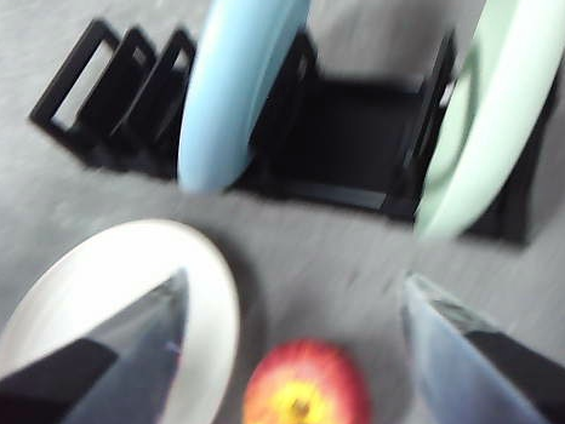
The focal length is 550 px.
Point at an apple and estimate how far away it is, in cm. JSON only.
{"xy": [306, 384], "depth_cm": 29.1}
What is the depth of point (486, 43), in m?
0.372
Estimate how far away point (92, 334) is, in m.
0.096
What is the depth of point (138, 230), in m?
0.433
